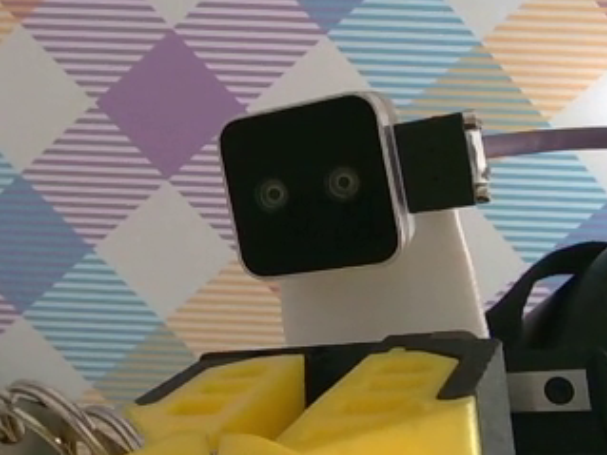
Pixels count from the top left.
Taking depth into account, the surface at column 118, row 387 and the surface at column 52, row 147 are twenty-two centimetres apart.
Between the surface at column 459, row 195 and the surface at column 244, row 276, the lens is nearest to the surface at column 459, row 195.
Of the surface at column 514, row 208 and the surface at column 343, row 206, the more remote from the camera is the surface at column 514, row 208.
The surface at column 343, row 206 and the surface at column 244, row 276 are forty-seven centimetres apart.
